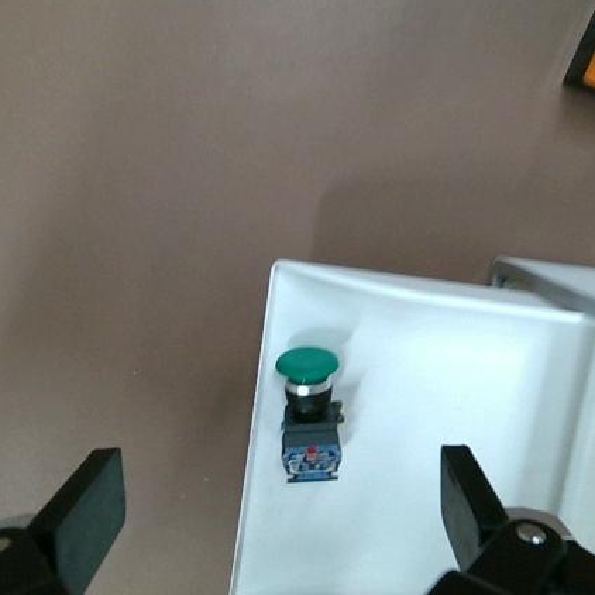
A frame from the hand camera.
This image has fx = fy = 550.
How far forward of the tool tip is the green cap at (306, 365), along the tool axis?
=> Roughly 0.158 m.
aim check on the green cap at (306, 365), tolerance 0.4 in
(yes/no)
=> No.
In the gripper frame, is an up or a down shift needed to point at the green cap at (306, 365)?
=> Down.
